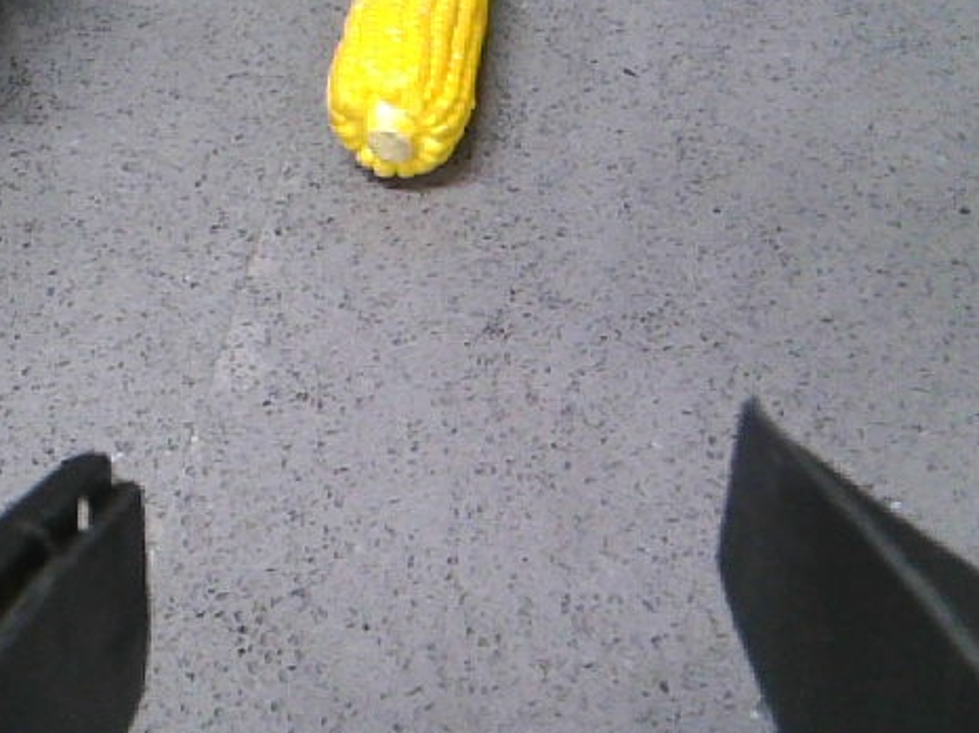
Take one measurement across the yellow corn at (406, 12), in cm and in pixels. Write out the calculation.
Real span: about 5.0 cm
Edge pixels: (351, 4), (486, 24)
Span in the image = sqrt((486 - 351)^2 + (24 - 4)^2) = 136 px
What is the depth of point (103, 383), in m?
0.32
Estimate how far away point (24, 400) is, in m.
0.31
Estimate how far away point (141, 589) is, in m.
0.12
